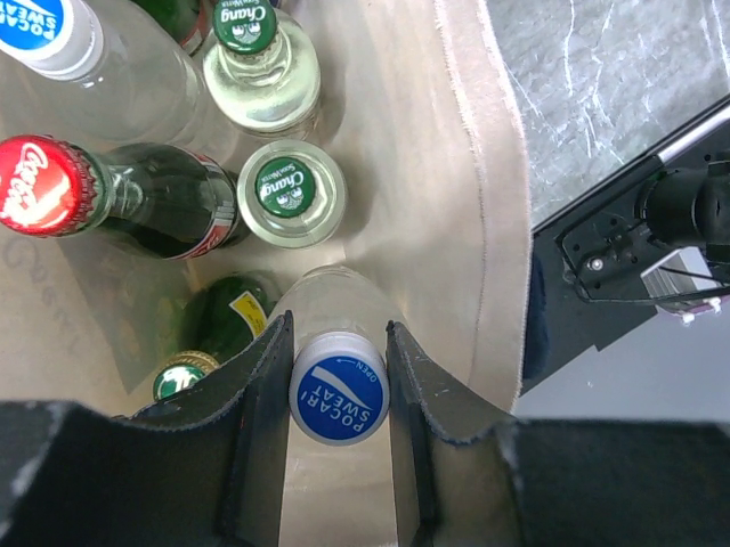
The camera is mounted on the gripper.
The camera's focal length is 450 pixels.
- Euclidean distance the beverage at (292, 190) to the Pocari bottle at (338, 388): 10.4cm
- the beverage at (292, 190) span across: 5.9cm
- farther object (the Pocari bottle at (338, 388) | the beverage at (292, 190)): The beverage
